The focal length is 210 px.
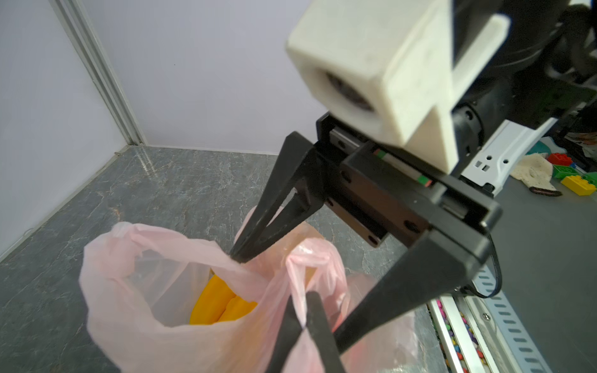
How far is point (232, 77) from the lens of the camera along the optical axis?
21.32 inches

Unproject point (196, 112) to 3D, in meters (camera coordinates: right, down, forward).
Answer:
(-0.285, -0.194, 0.595)

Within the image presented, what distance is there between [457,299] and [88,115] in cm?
86.8

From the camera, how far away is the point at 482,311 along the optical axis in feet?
1.113

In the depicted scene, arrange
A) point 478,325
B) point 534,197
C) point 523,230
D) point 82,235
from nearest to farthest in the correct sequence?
point 478,325
point 82,235
point 523,230
point 534,197

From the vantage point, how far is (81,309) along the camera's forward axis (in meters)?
0.315

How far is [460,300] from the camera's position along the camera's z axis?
1.153ft

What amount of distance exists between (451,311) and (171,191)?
0.583 metres

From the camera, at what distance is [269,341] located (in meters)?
0.109

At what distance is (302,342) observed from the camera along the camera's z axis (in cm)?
6.8

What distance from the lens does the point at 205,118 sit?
1.978 feet

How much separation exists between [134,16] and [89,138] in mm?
294

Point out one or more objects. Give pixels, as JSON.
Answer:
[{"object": "yellow banana", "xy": [219, 303]}]

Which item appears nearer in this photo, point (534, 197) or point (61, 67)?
point (61, 67)

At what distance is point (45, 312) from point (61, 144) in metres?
0.341

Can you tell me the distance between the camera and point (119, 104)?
1.898ft

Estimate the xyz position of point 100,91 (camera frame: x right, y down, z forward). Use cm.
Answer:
(-50.9, -23.0, 54.7)

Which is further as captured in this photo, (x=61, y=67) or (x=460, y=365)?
(x=61, y=67)
